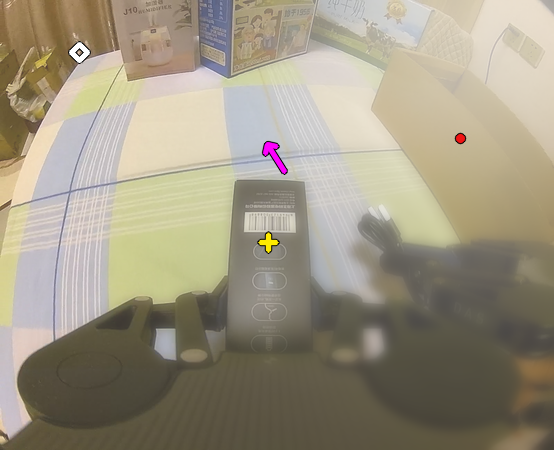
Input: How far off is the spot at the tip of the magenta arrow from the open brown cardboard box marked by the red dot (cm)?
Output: ~24.5 cm
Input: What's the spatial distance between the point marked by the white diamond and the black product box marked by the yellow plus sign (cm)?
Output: ~164.2 cm
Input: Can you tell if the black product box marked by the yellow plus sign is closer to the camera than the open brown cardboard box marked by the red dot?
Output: yep
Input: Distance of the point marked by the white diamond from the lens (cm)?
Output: ~91.6 cm
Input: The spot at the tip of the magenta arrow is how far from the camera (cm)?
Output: ~32.1 cm
